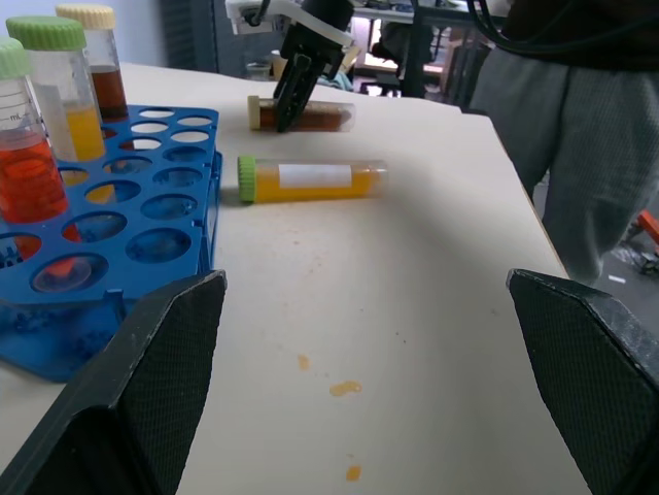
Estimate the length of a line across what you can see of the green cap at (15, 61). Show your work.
Actual size ≈ 1.6 cm
Edges: (15, 39), (15, 77)
Size in the image = 77 − 39 = 38 px
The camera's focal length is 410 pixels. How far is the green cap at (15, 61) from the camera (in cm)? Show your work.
Distance = focal length × actual size ÷ size in the image = 410 × 1.6 ÷ 38 = 17.3 cm
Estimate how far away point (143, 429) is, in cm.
6.1
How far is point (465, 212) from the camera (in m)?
0.330
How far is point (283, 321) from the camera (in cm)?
21.4
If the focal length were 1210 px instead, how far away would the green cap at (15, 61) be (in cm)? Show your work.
Distance = focal length × actual size ÷ size in the image = 1210 × 1.6 ÷ 38 = 50.9 cm
